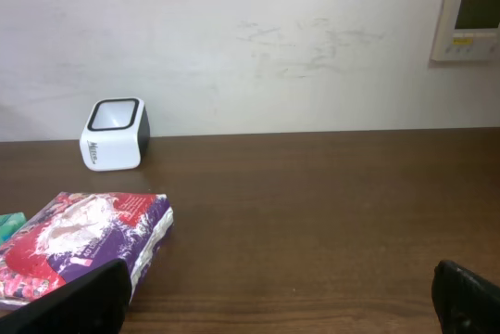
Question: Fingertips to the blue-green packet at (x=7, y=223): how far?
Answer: 13.6in

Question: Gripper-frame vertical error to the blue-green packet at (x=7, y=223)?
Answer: down: 4.2in

